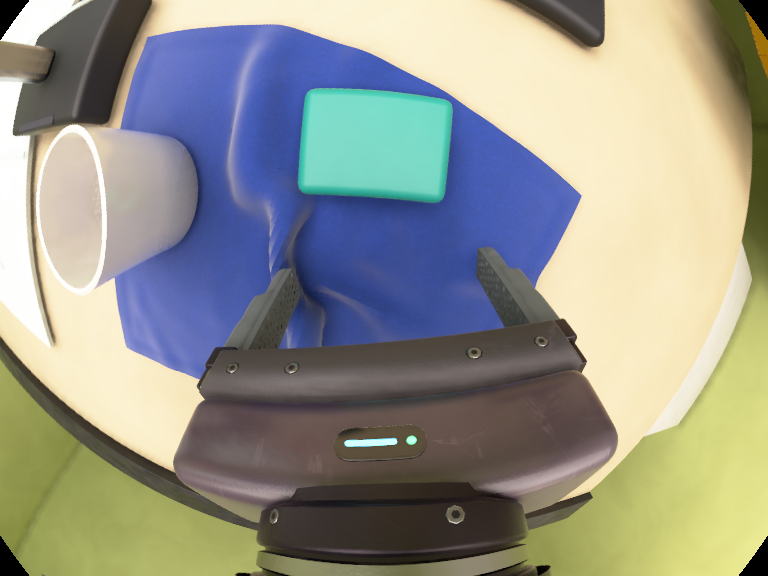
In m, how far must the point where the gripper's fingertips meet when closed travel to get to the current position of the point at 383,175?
0.057

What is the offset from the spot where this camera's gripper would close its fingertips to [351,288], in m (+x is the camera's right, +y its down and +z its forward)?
(-0.025, 0.010, 0.037)

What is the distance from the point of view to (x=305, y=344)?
0.182 meters

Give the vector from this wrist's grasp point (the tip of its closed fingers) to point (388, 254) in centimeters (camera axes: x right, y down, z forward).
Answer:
(0.2, -1.3, 2.2)

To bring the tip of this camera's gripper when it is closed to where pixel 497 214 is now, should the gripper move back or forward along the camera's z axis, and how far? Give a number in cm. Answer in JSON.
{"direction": "forward", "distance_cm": 2.4}

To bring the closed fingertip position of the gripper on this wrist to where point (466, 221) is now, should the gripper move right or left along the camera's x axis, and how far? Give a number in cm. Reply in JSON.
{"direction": "right", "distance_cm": 5.8}

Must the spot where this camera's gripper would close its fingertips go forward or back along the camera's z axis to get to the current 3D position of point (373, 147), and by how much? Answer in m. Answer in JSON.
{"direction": "back", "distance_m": 0.037}

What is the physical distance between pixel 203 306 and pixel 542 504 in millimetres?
254

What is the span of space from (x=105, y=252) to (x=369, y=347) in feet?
0.457

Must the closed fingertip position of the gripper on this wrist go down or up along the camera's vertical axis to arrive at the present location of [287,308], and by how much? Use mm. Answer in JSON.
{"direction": "down", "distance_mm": 21}

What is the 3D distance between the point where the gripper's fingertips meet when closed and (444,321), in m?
0.081

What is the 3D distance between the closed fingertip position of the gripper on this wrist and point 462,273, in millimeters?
66

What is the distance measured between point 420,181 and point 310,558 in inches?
5.82

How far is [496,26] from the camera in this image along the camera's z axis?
0.435 feet

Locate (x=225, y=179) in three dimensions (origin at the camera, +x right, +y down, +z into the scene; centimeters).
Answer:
(-11.4, -7.8, 16.5)

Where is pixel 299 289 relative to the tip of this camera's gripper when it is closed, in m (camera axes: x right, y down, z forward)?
(-0.058, 0.011, 0.016)

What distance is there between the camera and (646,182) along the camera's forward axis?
0.180 m

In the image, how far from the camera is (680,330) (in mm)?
266

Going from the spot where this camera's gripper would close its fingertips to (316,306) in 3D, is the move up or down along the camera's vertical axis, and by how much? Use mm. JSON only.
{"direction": "down", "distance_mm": 23}

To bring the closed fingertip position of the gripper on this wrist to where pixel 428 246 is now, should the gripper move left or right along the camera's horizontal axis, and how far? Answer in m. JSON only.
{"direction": "right", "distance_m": 0.031}
